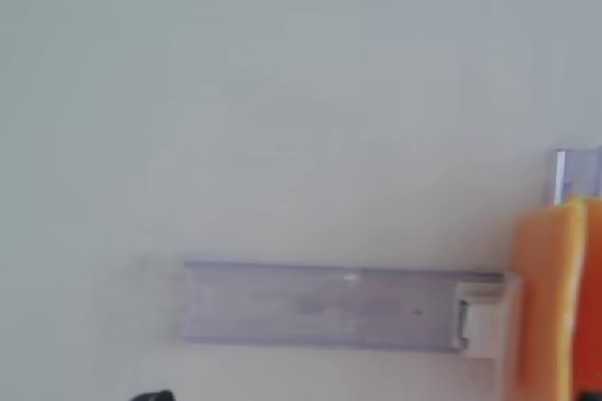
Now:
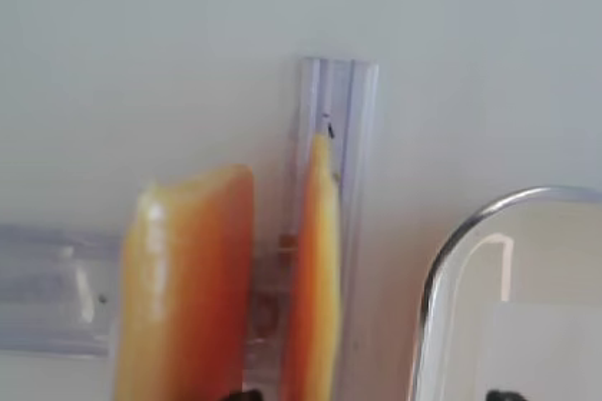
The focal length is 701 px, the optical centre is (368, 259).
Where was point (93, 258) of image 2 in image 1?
[418, 285]
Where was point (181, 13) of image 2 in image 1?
[477, 128]
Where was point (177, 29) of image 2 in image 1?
[474, 138]
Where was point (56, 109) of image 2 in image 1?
[399, 191]
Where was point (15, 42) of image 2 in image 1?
[376, 153]
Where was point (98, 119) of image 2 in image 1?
[424, 196]
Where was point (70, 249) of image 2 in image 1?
[404, 280]
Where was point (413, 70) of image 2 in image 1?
out of view
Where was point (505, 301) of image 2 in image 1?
out of view
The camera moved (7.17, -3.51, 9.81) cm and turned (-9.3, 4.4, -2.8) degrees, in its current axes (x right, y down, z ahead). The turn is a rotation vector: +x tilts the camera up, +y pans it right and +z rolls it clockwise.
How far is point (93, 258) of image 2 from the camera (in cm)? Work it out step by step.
Match in image 1: (418, 285)
Lens distortion: small
Without the rotation = (418, 285) rotated by (9.3, -4.4, 2.8) degrees = (366, 172)
Parallax in x = 366 - 93 = 273 px
Pixels from centre = 366 - 368 = -2 px
Depth = (focal length * move right - pixels from centre * move ahead) / parallax = (701 * 7.17 - (-2) * 9.81) / 273 = (5026.17 - (-19.62)) / 273 = 5045.79 / 273 = 18.5 cm
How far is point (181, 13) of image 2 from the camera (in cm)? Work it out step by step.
Match in image 1: (477, 128)
Lens distortion: small
Without the rotation = (477, 128) rotated by (9.3, -4.4, 2.8) degrees = (435, 12)
Parallax in x = 435 - 181 = 254 px
Pixels from centre = 435 - 368 = 67 px
Depth = (focal length * move right - pixels from centre * move ahead) / parallax = (701 * 7.17 - 67 * 9.81) / 254 = (5026.17 - 657.27) / 254 = 4368.9 / 254 = 17.2 cm
